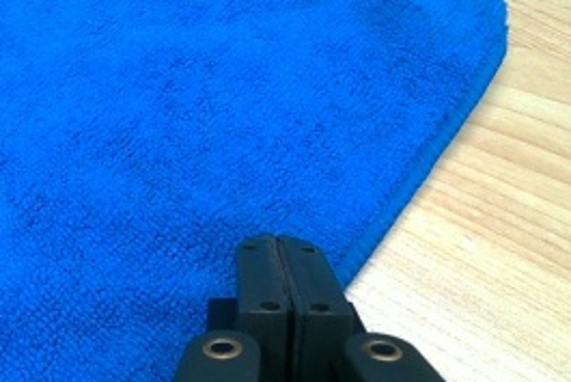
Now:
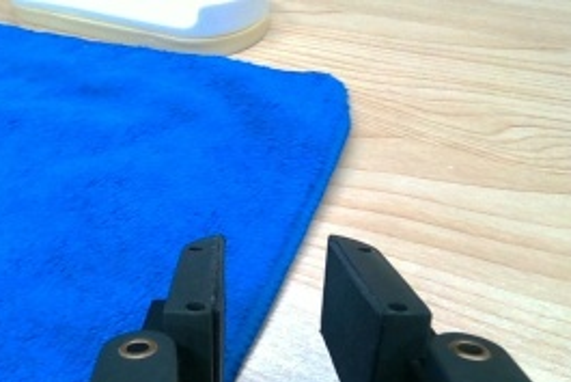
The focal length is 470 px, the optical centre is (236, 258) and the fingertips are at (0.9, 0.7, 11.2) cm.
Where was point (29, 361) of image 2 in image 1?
[77, 253]
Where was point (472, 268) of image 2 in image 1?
out of view
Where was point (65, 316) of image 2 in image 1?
[128, 212]
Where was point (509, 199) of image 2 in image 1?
out of view
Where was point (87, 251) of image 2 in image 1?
[162, 142]
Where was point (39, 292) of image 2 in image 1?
[98, 175]
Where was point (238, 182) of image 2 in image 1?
[353, 93]
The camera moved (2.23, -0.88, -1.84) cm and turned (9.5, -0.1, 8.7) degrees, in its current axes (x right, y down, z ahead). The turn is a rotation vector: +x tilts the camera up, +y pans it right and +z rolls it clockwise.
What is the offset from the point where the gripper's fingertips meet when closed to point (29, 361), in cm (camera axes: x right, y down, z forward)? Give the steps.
In image 1: (77, 253)
Lens distortion: small
With the camera's turn undone = (77, 253) rotated by (-9.5, 0.1, -8.7) degrees = (82, 356)
Shift in x = 82 − 29 = 53 px
Pixels from centre = 82 − 236 = -154 px
Depth = (focal length × move right − pixels from centre × move ahead) ÷ shift = (470 × 2.23 − (-154) × (-1.84)) ÷ 53 = (1048.1 − 283.36) ÷ 53 = 764.74 ÷ 53 = 14.4 cm
Right of the camera = (x − centre x) × depth ÷ focal length = (29 − 236) × 14.4 ÷ 470 = -6.3 cm
Down from the camera = (y − centre y) × depth ÷ focal length = (361 − 258) × 14.4 ÷ 470 = 3.2 cm
Offset = (right, down, depth) − fingertips = (-6.3, 3.2, 14.4) − (0.9, 0.7, 11.2) = (-7.2, 2.5, 3.2) cm
If I closed now, would that point be between the fingertips? no
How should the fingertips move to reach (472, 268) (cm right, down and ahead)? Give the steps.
In image 1: out of view, so can't triangulate
Depth ≈ 15.1 cm
Right of the camera = (x − centre x) × depth ÷ focal length = (472 − 236) × 15.1 ÷ 470 = 7.6 cm
Down from the camera = (y − centre y) × depth ÷ focal length = (268 − 258) × 15.1 ÷ 470 = 0.3 cm
Offset = (right, down, depth) − fingertips = (7.6, 0.3, 15.1) − (0.9, 0.7, 11.2) = (6.7, -0.4, 3.9) cm
If I closed now, would that point be between the fingertips? no
